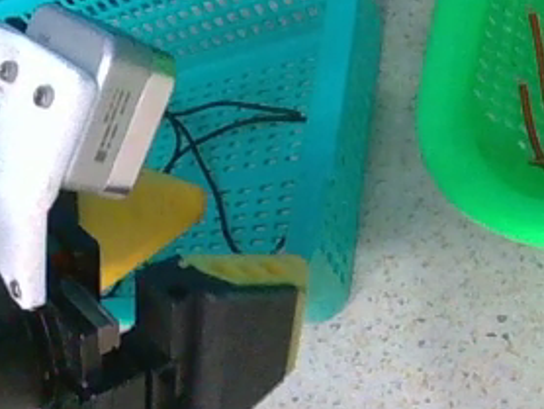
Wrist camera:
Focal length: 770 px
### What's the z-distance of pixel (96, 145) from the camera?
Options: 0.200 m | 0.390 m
0.200 m

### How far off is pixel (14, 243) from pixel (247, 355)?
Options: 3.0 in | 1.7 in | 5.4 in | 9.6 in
3.0 in

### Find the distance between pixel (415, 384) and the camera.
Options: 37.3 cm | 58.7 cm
37.3 cm

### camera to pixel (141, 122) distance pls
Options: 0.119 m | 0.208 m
0.208 m

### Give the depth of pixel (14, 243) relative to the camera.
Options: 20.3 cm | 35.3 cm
20.3 cm

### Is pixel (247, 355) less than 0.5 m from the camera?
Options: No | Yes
Yes

